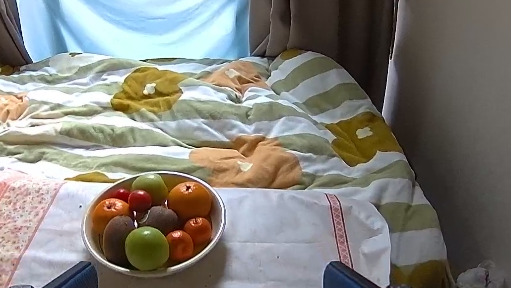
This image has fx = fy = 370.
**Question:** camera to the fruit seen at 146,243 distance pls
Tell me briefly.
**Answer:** The camera sees the fruit seen at 146,243 at a depth of 0.434 metres.

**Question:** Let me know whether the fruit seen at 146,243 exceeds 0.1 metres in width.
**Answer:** no

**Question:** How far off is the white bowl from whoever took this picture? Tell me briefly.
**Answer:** The estimated depth of the white bowl from the camera is 0.583 metres.

